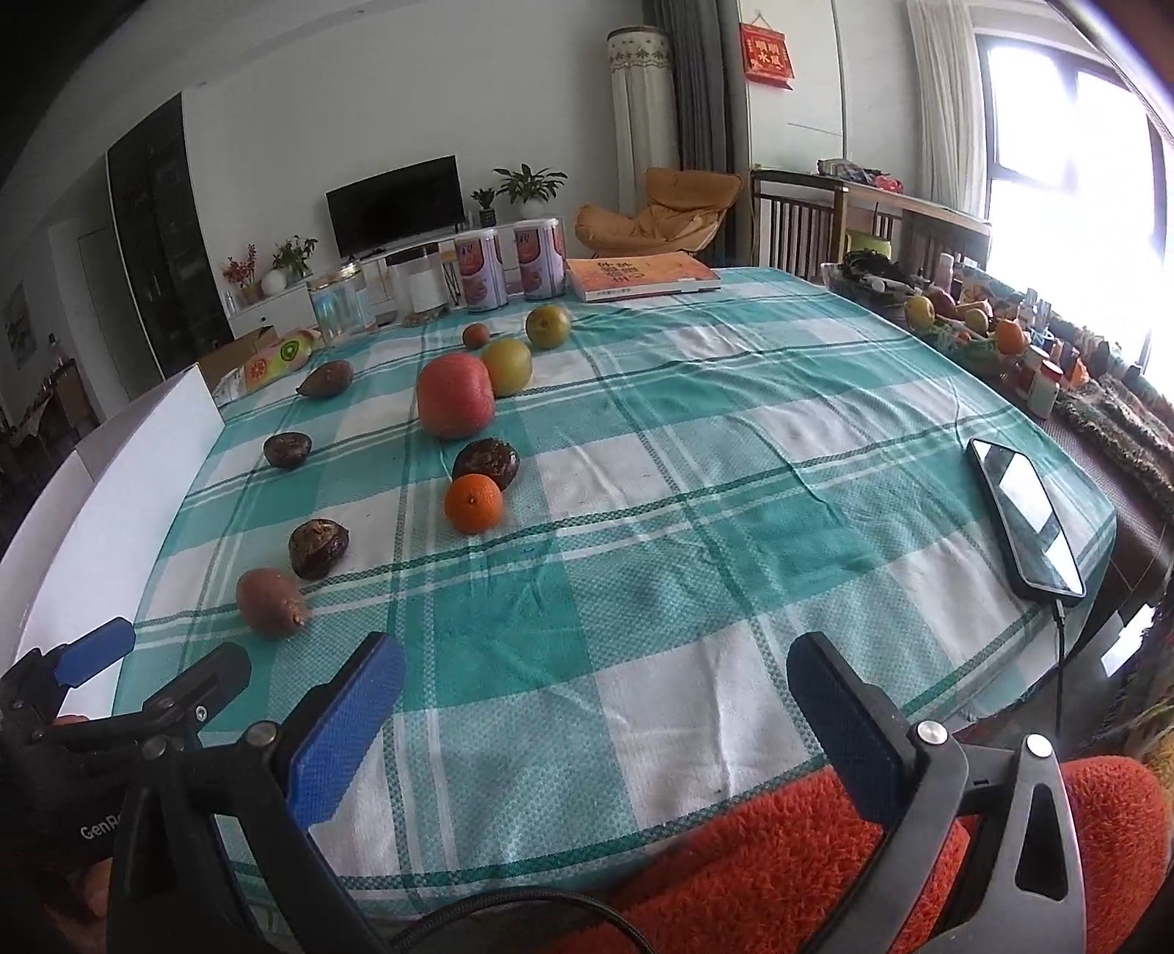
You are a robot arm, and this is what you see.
Cropping steadily from the right border, which object starts losing pixels first: the orange book or the television? -> the orange book
Which side of the television is the orange book not on, left or right? -> left
Which of the small orange at 475,505 or the television would need the larger backdrop to be photographed in full? -> the television
With only a small cloth at hand, which would be harder to cover completely, the television or the small orange at 475,505? -> the television
Treated as a south-up map, would the small orange at 475,505 lie to the south of the television? -> no
Dragging both straight at the camera, does the large red-orange fruit at 454,392 reach it before the orange book? -> yes
